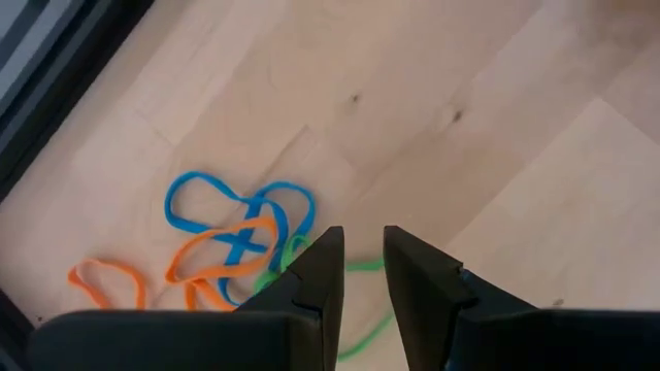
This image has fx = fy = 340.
The depth of point (299, 178) is 17 cm.
The depth of point (40, 308) is 20 cm.
The depth of point (510, 36) is 16 cm.
The depth of point (224, 264) is 18 cm.
